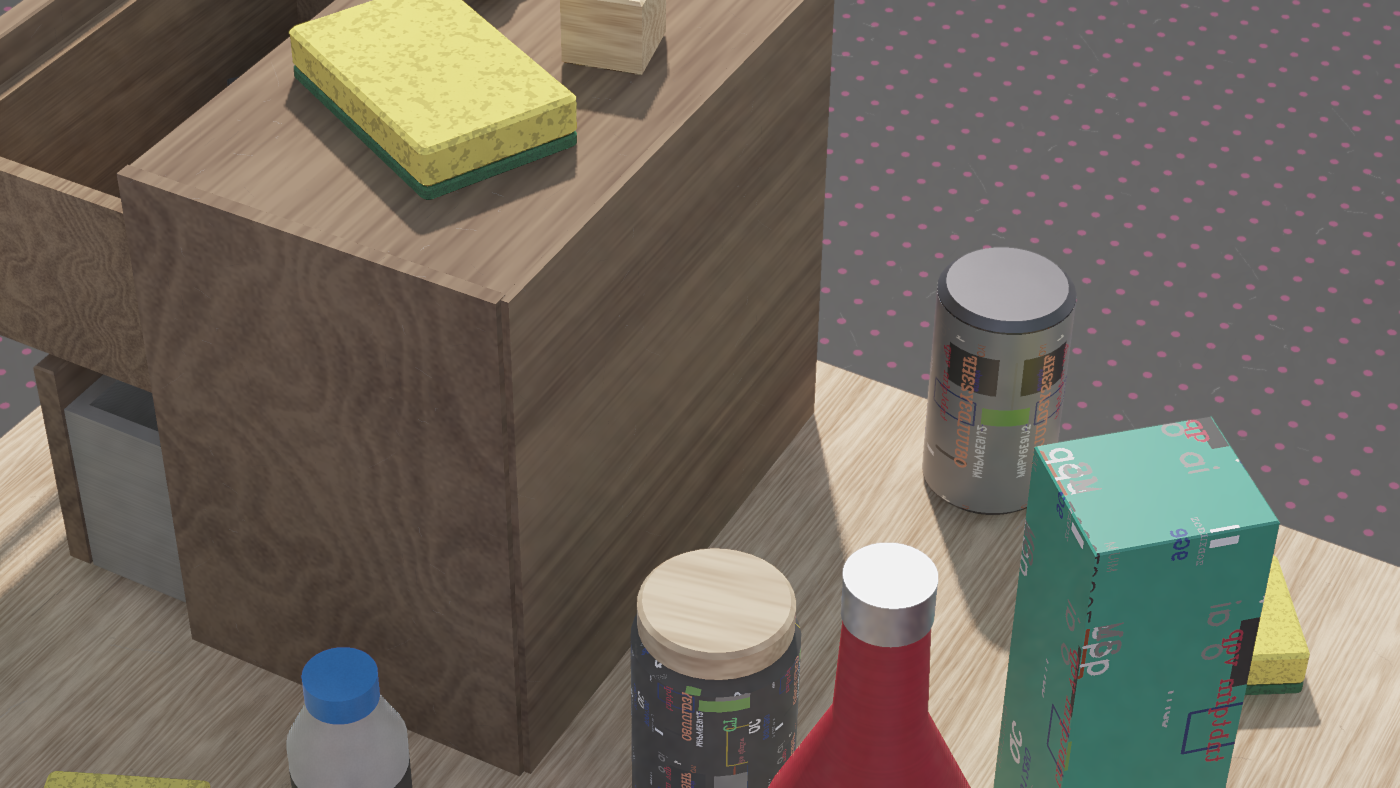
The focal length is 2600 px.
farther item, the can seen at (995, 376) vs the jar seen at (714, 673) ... the can
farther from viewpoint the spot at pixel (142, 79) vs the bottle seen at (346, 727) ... the spot at pixel (142, 79)
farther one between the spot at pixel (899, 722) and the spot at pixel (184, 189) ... the spot at pixel (184, 189)
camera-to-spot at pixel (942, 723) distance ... 1181 millimetres
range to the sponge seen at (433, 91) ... 1054 millimetres
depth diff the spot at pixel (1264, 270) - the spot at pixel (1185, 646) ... 1716 millimetres
